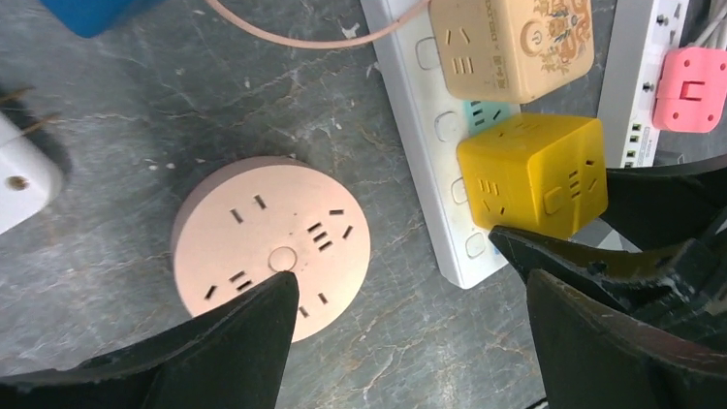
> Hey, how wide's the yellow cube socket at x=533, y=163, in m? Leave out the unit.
0.080
